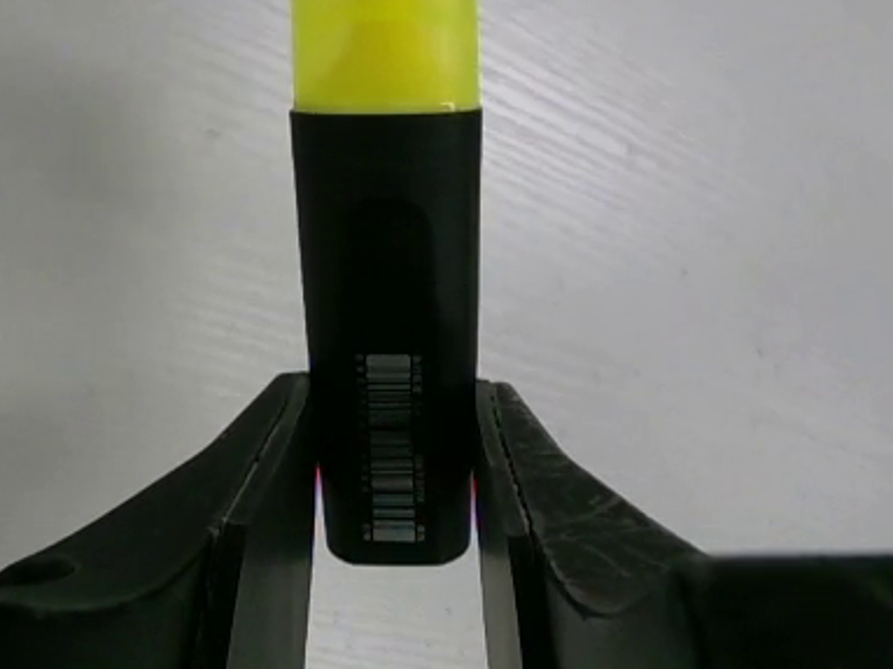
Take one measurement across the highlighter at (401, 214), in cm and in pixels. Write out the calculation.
Actual size ≈ 2.6 cm
Endpoints: (300, 216), (479, 214)
Apparent size = √((479 − 300)² + (216 − 214)²) = 179 px
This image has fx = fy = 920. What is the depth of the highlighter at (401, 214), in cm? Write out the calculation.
Depth = focal length × actual size ÷ apparent size = 920 × 2.6 ÷ 179 = 13.4 cm
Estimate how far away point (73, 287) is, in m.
0.215
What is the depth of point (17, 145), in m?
0.207
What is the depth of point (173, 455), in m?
0.227
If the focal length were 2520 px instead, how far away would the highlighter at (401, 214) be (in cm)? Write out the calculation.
Depth = focal length × actual size ÷ apparent size = 2520 × 2.6 ÷ 179 = 36.6 cm
